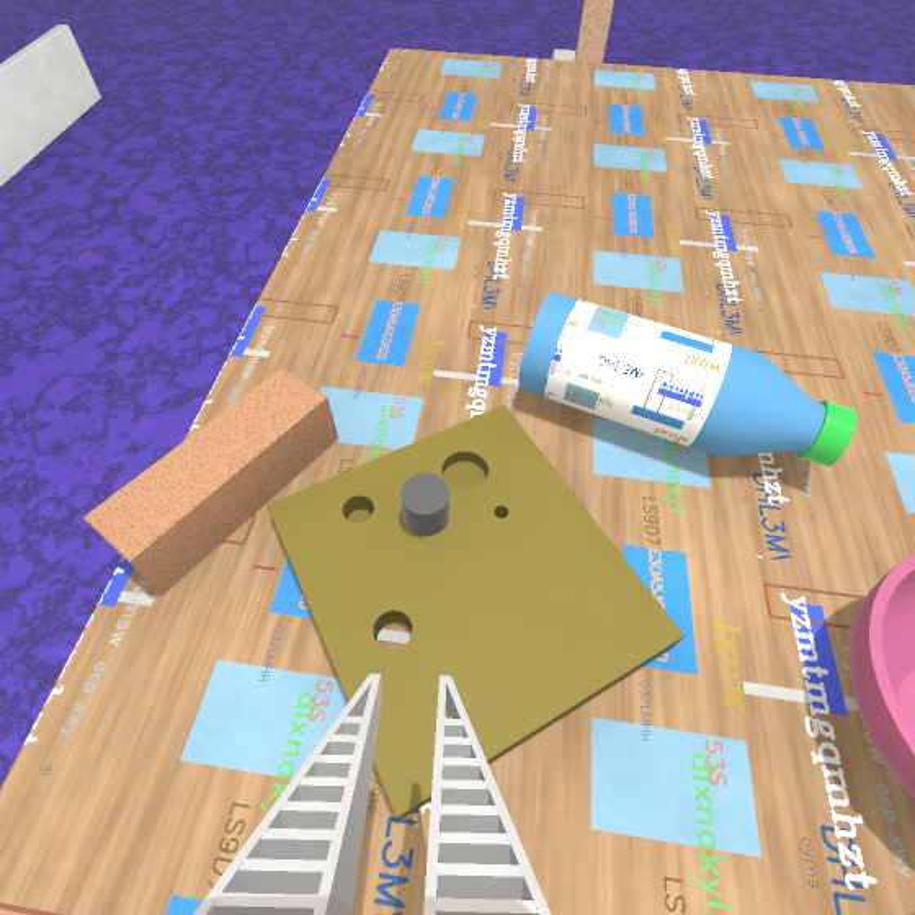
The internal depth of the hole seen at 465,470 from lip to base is 0.9 centimetres.
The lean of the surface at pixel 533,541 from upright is 90 degrees.
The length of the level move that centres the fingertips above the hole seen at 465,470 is 12.8 centimetres.
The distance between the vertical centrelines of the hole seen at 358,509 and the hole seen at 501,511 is 6.8 centimetres.
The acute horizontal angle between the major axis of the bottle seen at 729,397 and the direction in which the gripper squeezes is 24 degrees.
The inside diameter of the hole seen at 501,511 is 0.7 centimetres.
